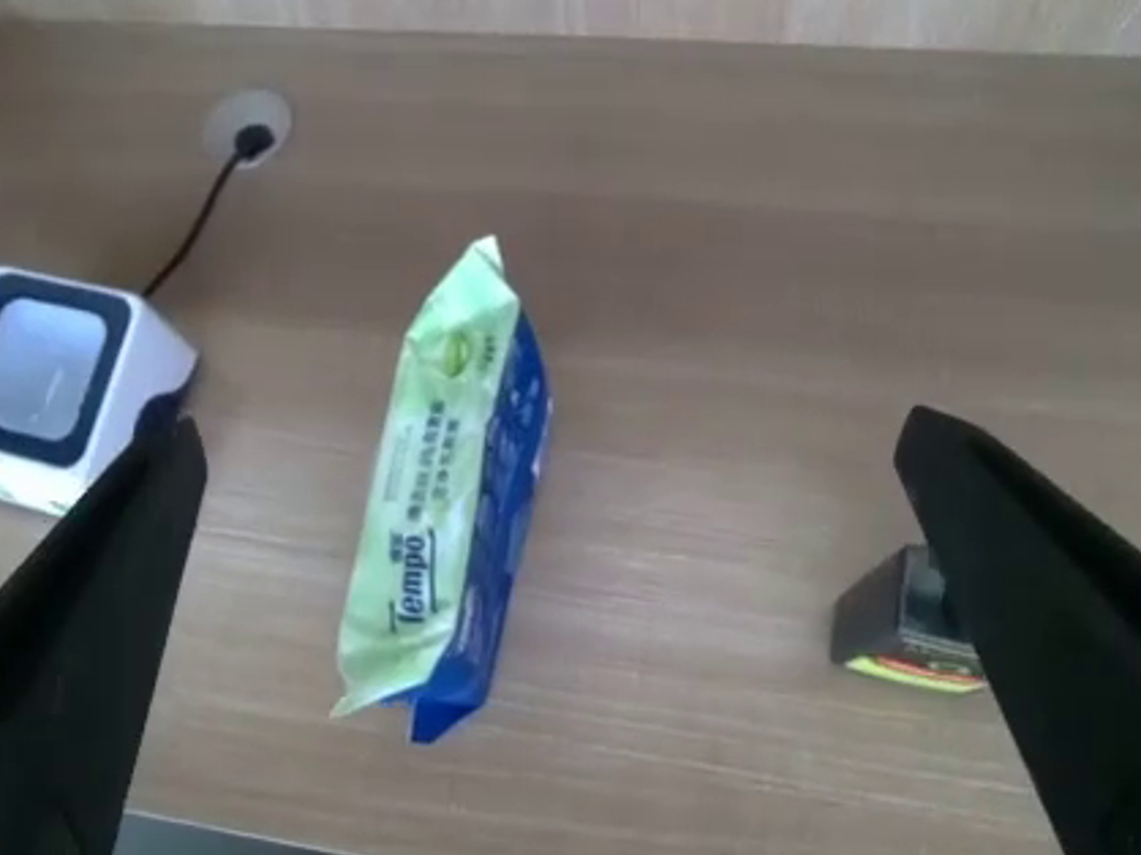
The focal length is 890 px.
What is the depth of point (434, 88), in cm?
54.2
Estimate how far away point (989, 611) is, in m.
0.100
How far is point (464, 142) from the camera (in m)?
0.528
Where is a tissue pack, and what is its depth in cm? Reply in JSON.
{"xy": [450, 505], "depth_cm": 35.1}
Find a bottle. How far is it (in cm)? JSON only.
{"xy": [919, 622], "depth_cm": 31.9}
